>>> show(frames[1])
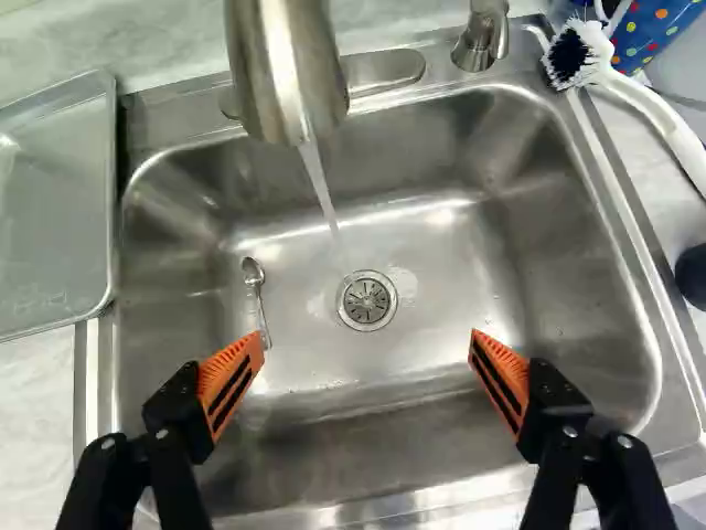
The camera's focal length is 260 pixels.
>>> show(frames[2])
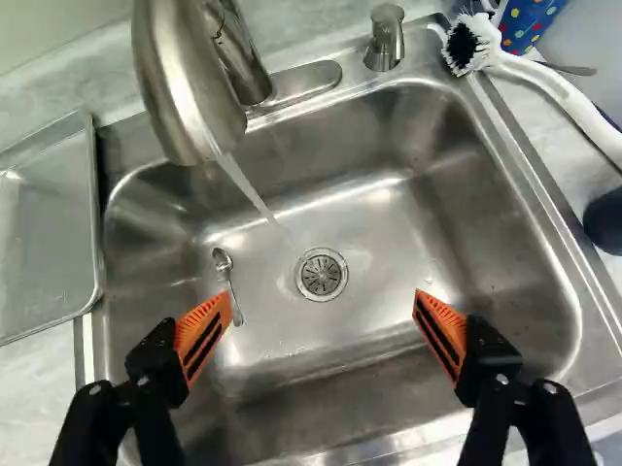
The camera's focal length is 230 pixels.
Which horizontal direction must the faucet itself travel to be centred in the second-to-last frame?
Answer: left
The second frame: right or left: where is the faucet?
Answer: left
